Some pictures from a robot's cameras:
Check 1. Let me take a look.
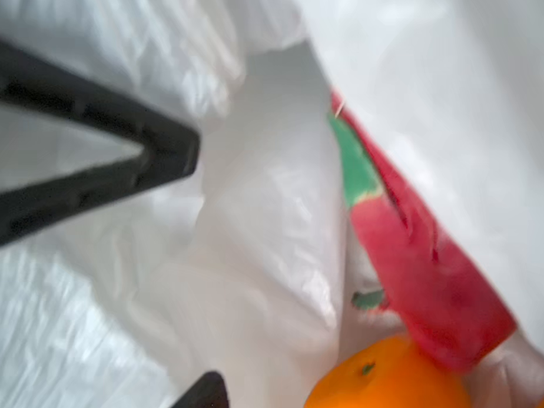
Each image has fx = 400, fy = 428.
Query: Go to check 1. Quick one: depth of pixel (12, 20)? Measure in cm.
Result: 9.7
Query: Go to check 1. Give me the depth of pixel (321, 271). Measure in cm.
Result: 21.9
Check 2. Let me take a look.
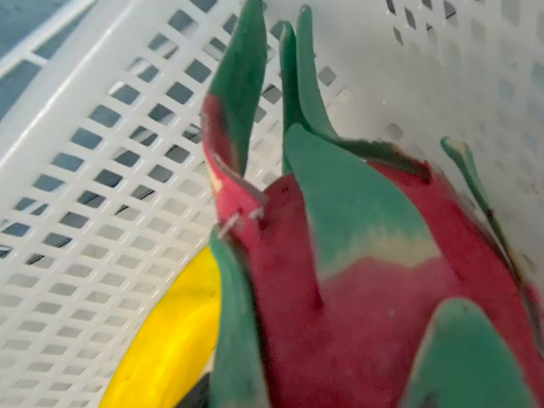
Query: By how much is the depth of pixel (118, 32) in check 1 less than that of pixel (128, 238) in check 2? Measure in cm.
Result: 10.3
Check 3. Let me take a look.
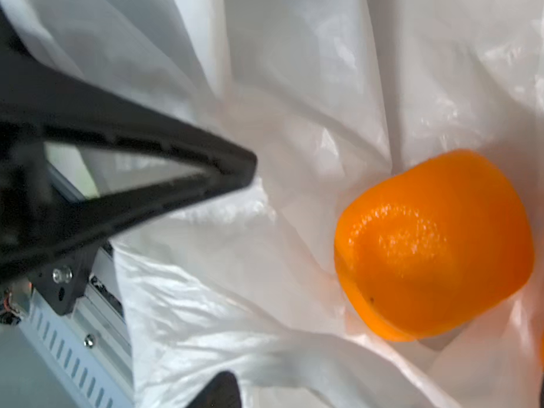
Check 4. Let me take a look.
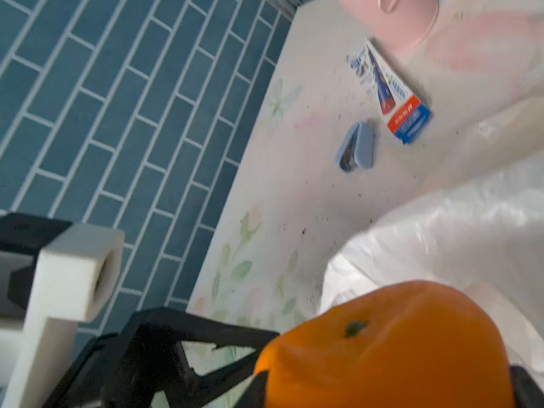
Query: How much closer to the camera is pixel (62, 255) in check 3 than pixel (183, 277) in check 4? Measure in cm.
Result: 65.0
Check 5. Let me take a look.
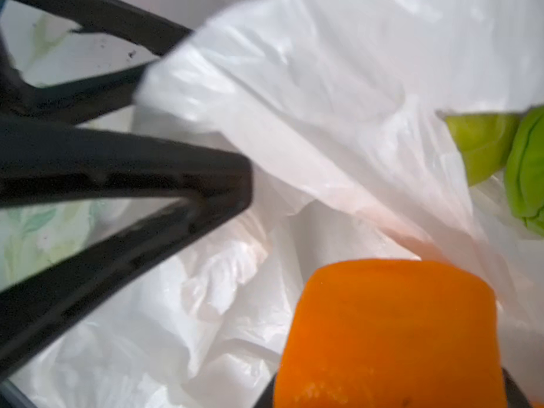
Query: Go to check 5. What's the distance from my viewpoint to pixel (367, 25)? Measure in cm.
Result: 5.9
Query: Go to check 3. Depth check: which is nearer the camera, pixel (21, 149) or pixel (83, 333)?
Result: pixel (21, 149)
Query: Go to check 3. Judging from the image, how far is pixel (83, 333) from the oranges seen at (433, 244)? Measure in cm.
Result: 31.7
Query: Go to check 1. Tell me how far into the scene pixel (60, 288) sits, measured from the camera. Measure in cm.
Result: 15.0
